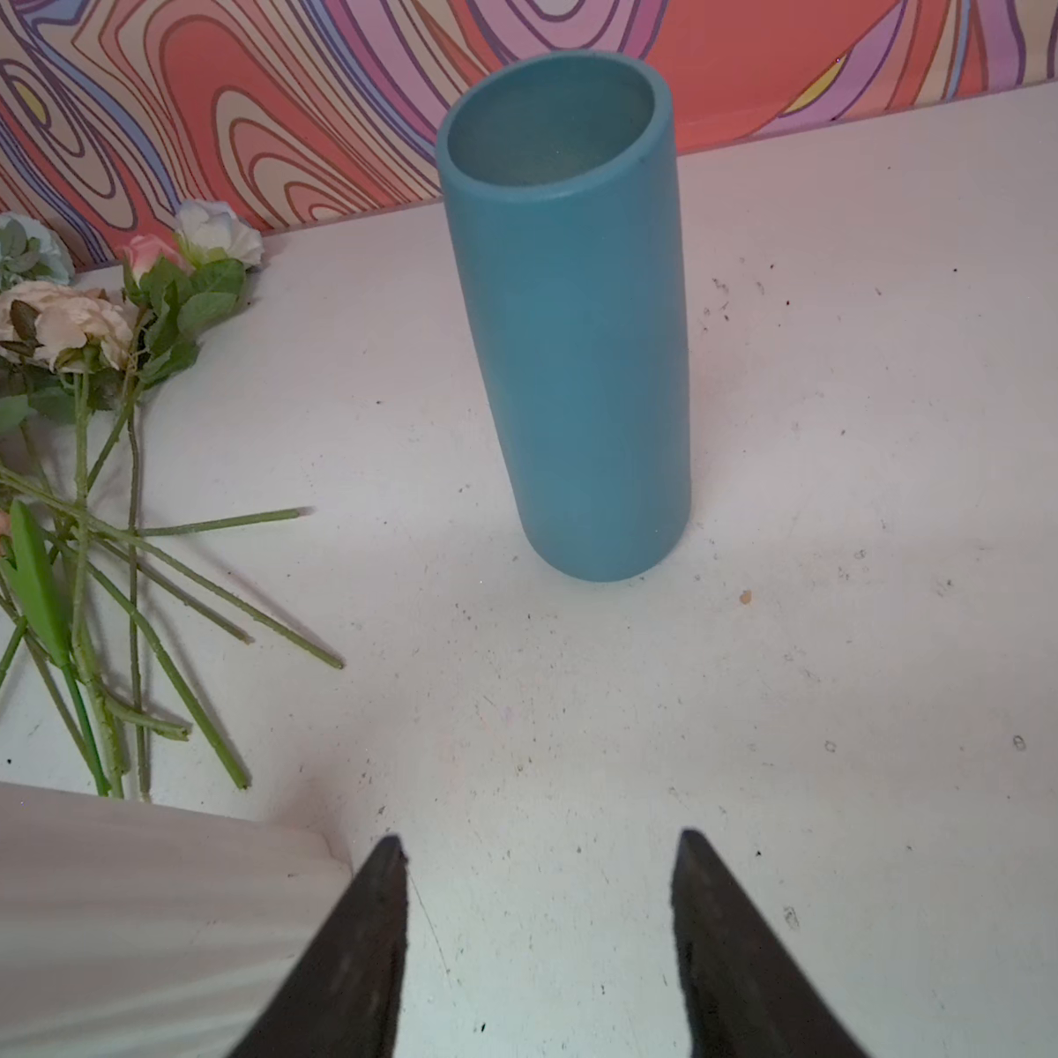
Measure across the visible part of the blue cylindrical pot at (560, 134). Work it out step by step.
Physical span ≈ 21.8 cm
Edge pixels: (550, 54), (584, 578)
Span in the image = √((584 − 550)² + (578 − 54)²) = 525 px
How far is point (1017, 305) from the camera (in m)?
0.37
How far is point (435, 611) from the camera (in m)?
0.36
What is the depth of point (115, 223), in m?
0.63
